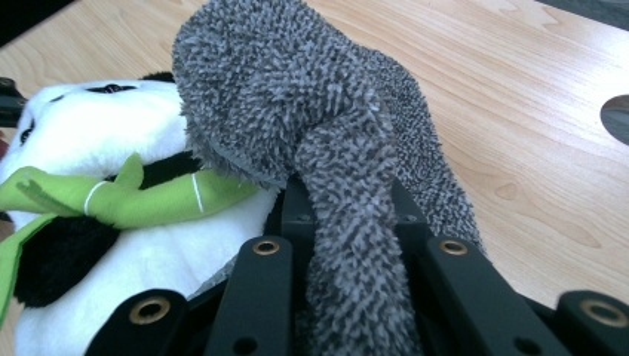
Work out how far the cloth at (297, 104) is from the surface at (591, 126). Round it.

about 25cm

What's the range from the camera to the surface at (479, 163)? Round it.

about 23cm

How far off is the surface at (288, 178) from whoever took this picture? Round it.

about 10cm

